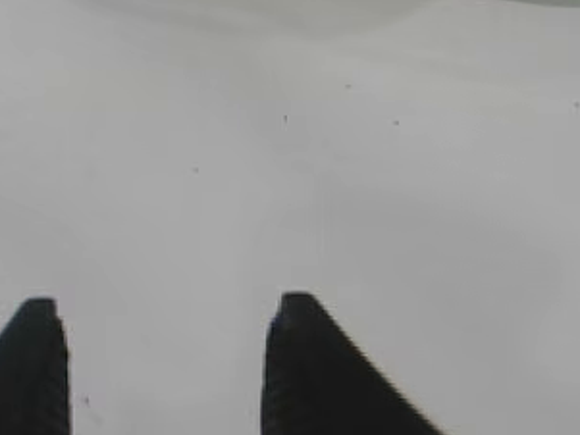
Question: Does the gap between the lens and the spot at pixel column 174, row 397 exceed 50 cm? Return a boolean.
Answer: false

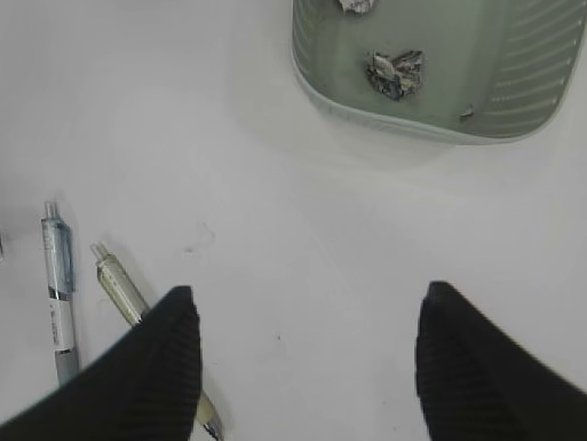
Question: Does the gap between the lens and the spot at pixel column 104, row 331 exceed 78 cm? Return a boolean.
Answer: false

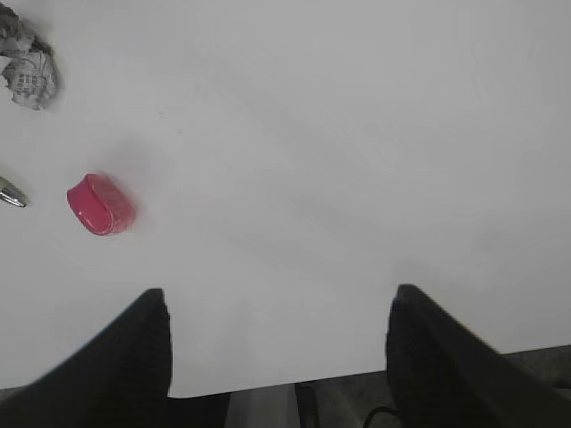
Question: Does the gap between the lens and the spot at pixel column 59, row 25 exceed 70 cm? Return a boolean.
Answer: false

